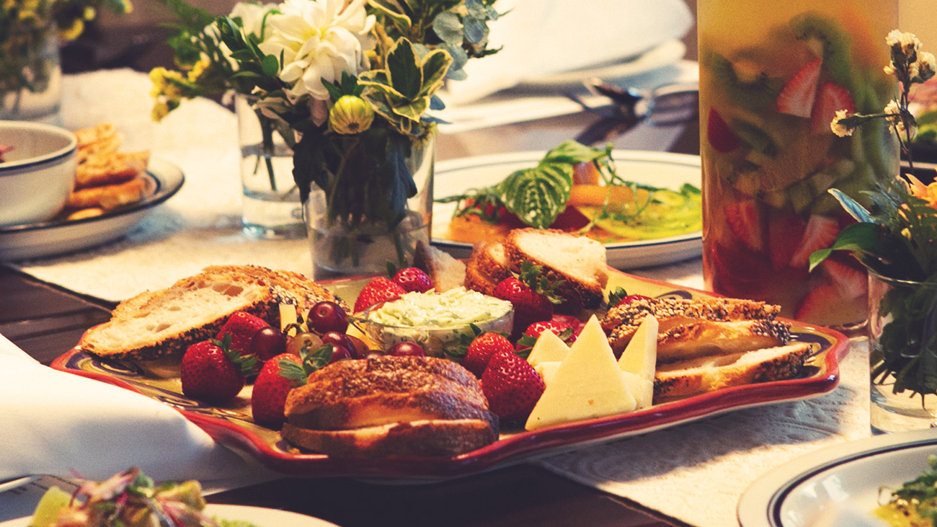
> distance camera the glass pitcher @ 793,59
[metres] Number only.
1.340
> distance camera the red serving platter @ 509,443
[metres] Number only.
1.133
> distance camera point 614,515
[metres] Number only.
1.119
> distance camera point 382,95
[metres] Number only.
1.425
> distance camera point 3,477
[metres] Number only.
1.125
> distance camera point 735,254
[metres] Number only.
1.378
